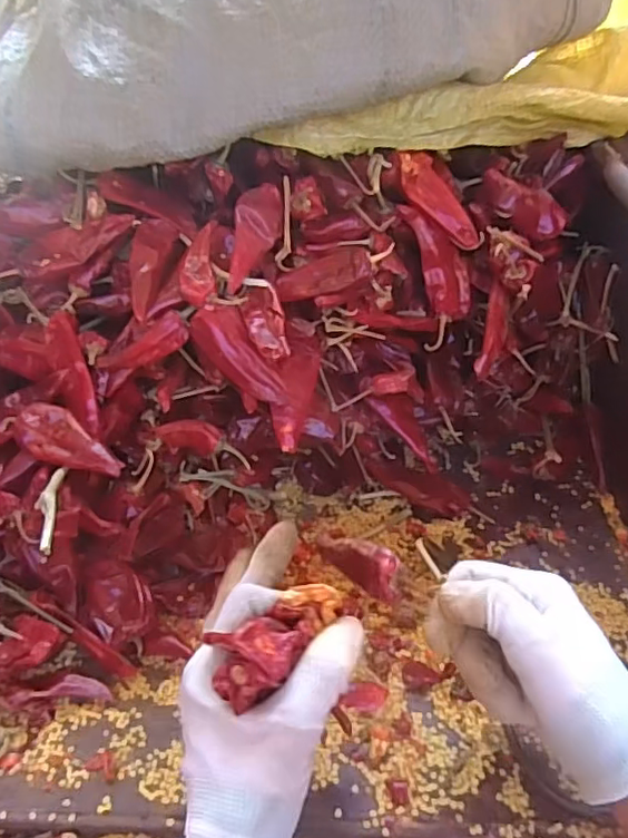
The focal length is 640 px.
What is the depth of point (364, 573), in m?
0.367
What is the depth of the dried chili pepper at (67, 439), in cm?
44.1
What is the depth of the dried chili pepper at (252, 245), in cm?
44.8
